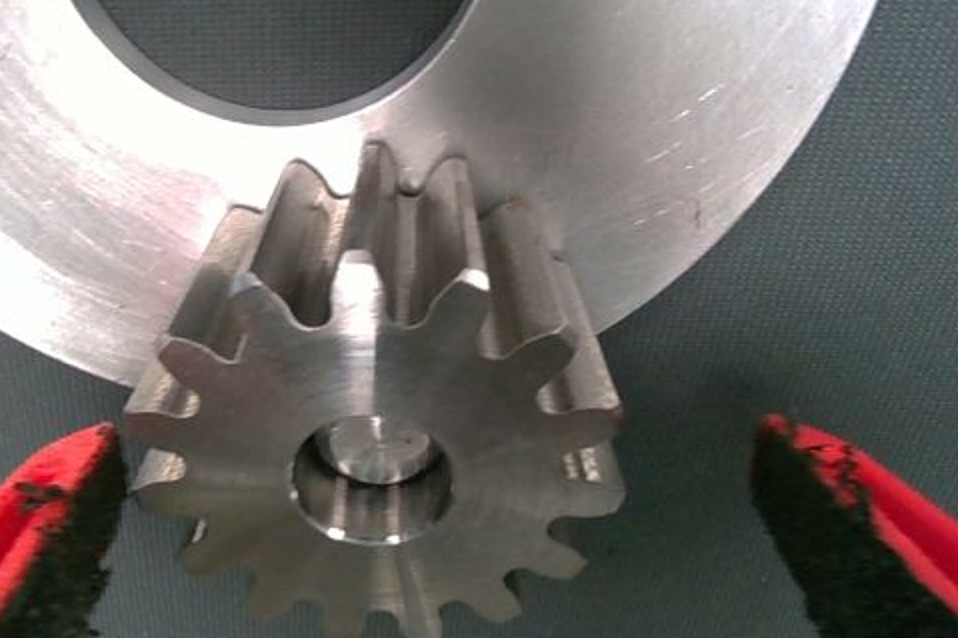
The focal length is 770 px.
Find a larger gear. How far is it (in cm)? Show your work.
Location: (383, 413)
Edge pixels: (186, 298), (613, 513)
Size in pixels = √((613 - 186)² + (513 - 298)²) = 478 px
Real size ≈ 5.0 cm
Distance = focal length · real size / size in pixels = 770 · 5.0 / 478 = 8.1 cm
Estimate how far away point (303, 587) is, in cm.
8.7
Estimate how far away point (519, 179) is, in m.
0.094
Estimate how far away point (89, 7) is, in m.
0.089
